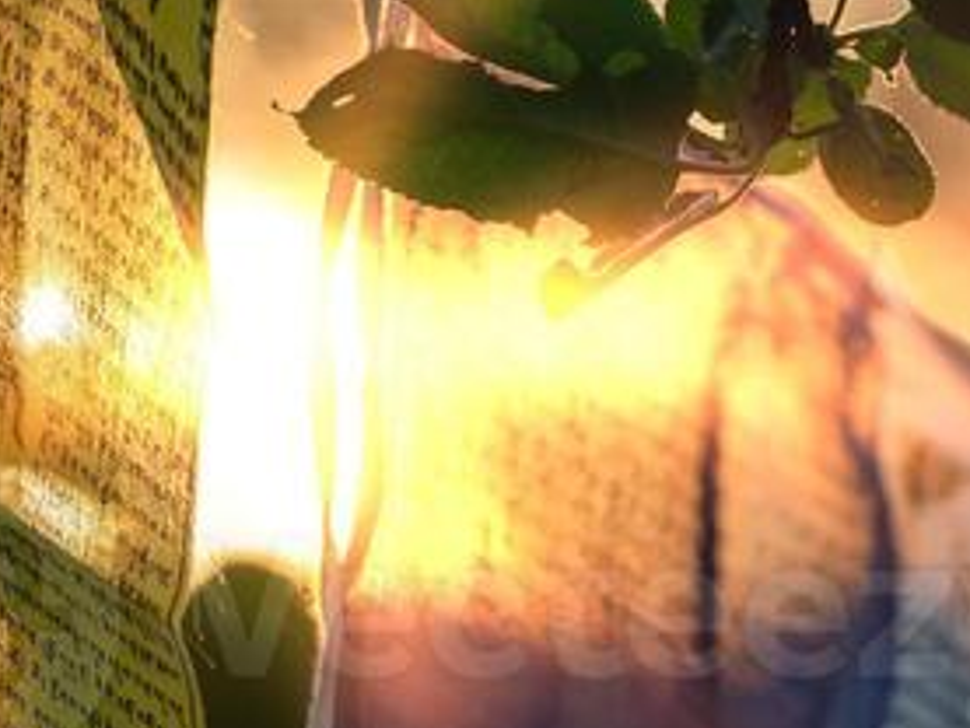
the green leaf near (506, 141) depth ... 85.3cm
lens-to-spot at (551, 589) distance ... 102.9cm
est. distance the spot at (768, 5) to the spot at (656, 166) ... 3.0cm
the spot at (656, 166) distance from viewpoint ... 84.6cm
